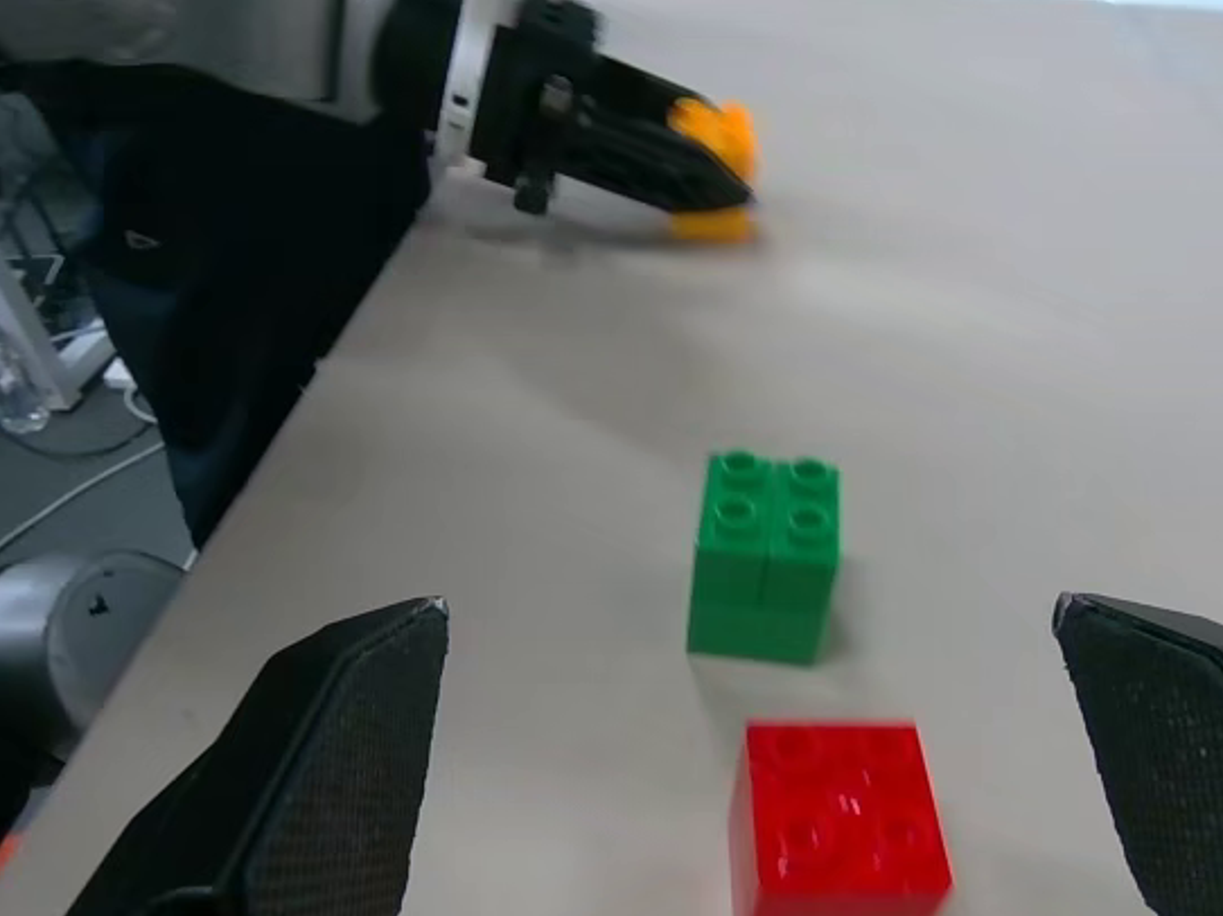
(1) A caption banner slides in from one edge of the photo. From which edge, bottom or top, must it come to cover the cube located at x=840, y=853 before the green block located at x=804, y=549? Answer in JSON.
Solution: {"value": "bottom"}
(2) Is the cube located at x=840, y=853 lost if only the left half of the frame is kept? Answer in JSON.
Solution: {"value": "yes"}
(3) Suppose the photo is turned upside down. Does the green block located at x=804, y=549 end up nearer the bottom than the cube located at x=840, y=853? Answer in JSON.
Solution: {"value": "yes"}
